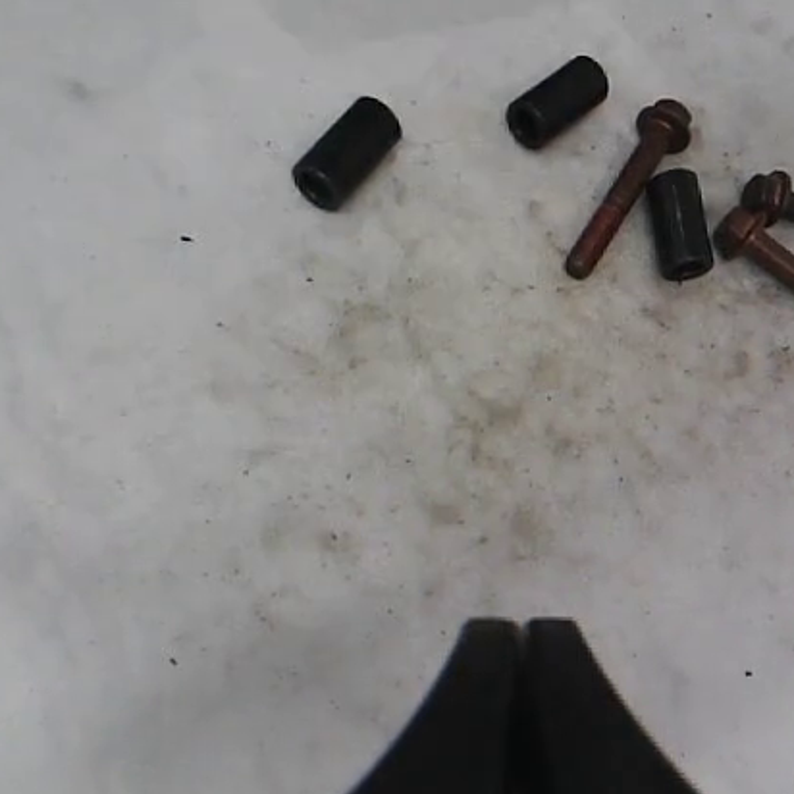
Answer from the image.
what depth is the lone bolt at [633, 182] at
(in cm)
Close to 32.2 cm.
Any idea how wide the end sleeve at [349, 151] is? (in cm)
Around 1.7 cm across.
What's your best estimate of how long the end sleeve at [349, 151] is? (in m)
About 0.038 m.
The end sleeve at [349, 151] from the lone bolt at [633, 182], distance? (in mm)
Roughly 97 mm.
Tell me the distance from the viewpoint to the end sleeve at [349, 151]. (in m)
Roughly 0.286 m.
